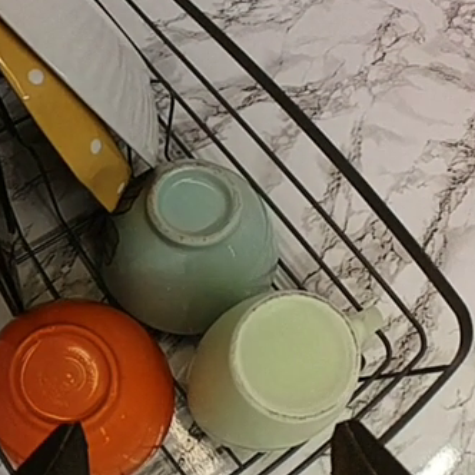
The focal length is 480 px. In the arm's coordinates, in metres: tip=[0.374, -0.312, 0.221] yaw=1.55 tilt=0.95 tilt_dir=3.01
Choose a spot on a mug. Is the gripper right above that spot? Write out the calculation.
Mug: pixel (276, 365)
Going straight down, the gripper lands at: (162, 449)
Offset right in the picture ≈ 0.041 m
Offset up in the picture ≈ 0.034 m
Picture right, in the arm's axes = (cos(yaw), sin(yaw)) = (cos(1.55), sin(1.55)) = (0.021, 1.000)
Picture up, in the arm's axes = (-sin(yaw), cos(yaw)) = (-1.000, 0.021)
Move = offset right × picture right + offset up × picture up = 0.041 × (0.021, 1.000) + 0.034 × (-1.000, 0.021) = (-0.033, 0.042) m
Goal = tip + move = (0.374, -0.312) + (-0.033, 0.042) = (0.341, -0.270) m
Length of the move = √((-0.033)² + 0.042²) = 0.053 m
Lined up (within 0.02 m)? 0.053 ≥ 0.02, so no
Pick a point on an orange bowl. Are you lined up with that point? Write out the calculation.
Orange bowl: pixel (73, 361)
Going straight down, the gripper lands at: (162, 449)
Offset right in the picture ≈ -0.047 m
Offset up in the picture ≈ 0.042 m
Picture right, in the arm's axes = (cos(yaw), sin(yaw)) = (cos(1.55), sin(1.55)) = (0.021, 1.000)
Picture up, in the arm's axes = (-sin(yaw), cos(yaw)) = (-1.000, 0.021)
Move = offset right × picture right + offset up × picture up = -0.047 × (0.021, 1.000) + 0.042 × (-1.000, 0.021) = (-0.043, -0.046) m
Goal = tip + move = (0.374, -0.312) + (-0.043, -0.046) = (0.331, -0.358) m
Length of the move = √((-0.043)² + (-0.046)²) = 0.063 m
Lined up (within 0.02 m)? 0.063 ≥ 0.02, so no
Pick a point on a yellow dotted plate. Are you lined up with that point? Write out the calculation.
Yellow dotted plate: pixel (79, 136)
Going straight down, the gripper lands at: (162, 449)
Offset right in the picture ≈ -0.047 m
Offset up in the picture ≈ 0.131 m
Picture right, in the arm's axes = (cos(yaw), sin(yaw)) = (cos(1.55), sin(1.55)) = (0.021, 1.000)
Picture up, in the arm's axes = (-sin(yaw), cos(yaw)) = (-1.000, 0.021)
Move = offset right × picture right + offset up × picture up = -0.047 × (0.021, 1.000) + 0.131 × (-1.000, 0.021) = (-0.132, -0.044) m
Goal = tip + move = (0.374, -0.312) + (-0.132, -0.044) = (0.242, -0.356) m
Length of the move = √((-0.132)² + (-0.044)²) = 0.139 m
Lined up (within 0.02 m)? 0.139 ≥ 0.02, so no
